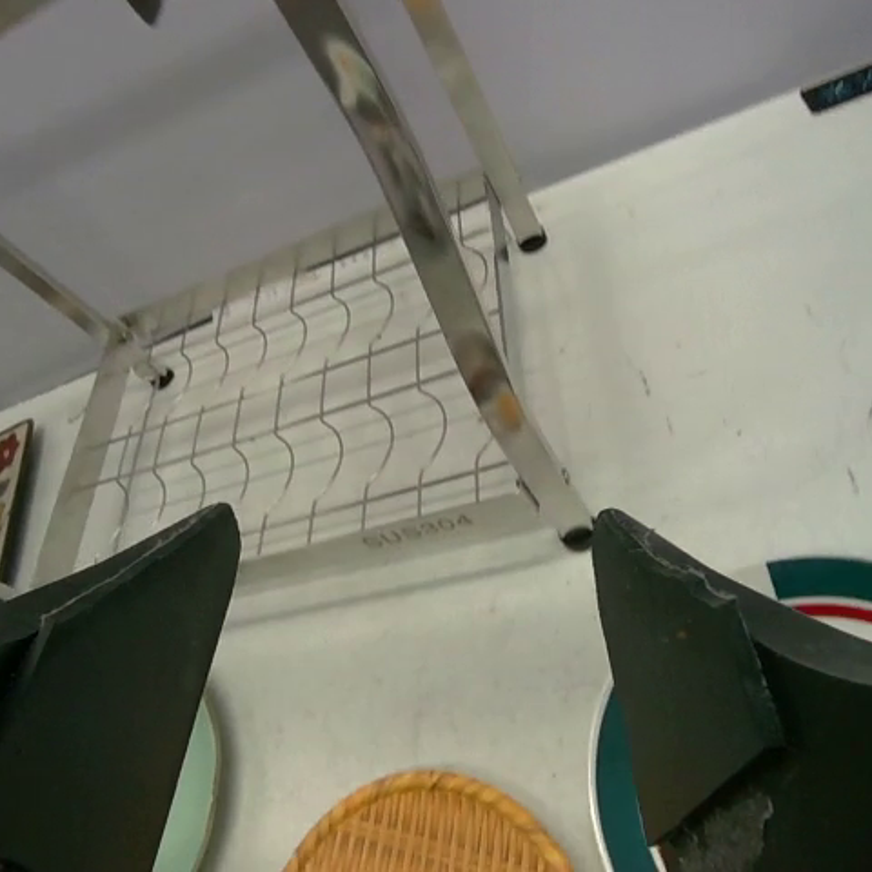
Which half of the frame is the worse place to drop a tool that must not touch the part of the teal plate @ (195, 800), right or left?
left
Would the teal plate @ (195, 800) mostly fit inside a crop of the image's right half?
no
